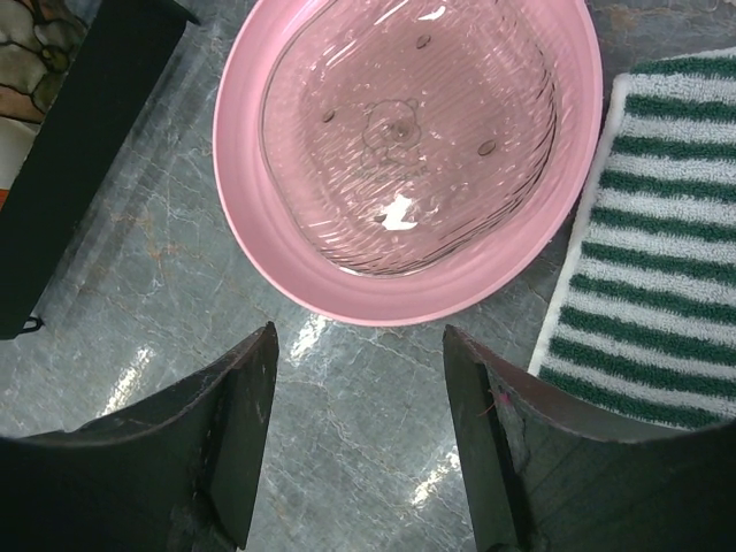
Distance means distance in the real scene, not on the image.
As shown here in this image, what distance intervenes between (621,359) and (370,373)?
0.126 meters

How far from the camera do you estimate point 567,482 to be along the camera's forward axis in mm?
60

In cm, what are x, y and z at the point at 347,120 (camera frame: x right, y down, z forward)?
(-1.0, -8.3, 23.7)

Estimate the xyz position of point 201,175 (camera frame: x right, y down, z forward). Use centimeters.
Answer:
(-10.9, -6.8, 29.8)

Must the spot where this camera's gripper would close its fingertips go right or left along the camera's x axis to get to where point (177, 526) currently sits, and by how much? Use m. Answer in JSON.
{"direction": "left", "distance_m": 0.028}

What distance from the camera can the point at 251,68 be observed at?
0.821ft

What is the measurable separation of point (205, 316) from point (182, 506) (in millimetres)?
242

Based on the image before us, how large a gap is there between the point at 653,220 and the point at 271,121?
0.195m

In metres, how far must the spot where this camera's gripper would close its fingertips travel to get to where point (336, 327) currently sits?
0.115

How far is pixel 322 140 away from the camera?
0.239m

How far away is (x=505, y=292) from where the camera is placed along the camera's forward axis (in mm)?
224

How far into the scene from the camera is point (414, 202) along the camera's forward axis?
22.1cm

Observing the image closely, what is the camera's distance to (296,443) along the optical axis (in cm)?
27.6

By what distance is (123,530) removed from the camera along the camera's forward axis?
0.195 ft

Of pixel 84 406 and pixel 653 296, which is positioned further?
pixel 84 406

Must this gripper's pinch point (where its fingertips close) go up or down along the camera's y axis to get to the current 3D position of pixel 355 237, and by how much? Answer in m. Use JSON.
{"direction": "up", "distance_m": 0.041}

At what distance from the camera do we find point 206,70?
293 mm

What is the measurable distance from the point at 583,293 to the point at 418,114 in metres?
0.119

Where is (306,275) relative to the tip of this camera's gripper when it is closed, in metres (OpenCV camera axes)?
(-0.031, -0.022, 0.097)

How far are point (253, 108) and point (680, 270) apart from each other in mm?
227

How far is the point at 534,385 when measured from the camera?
0.309 ft

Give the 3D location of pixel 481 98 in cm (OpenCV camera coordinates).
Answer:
(5.5, -8.6, 21.4)

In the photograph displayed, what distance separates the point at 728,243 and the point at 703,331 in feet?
0.121

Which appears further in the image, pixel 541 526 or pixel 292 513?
pixel 292 513

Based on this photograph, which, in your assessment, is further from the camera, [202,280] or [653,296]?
[202,280]

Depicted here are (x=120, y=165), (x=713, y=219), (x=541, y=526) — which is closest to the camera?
(x=541, y=526)

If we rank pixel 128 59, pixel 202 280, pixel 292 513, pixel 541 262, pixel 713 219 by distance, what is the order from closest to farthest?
1. pixel 713 219
2. pixel 541 262
3. pixel 128 59
4. pixel 292 513
5. pixel 202 280
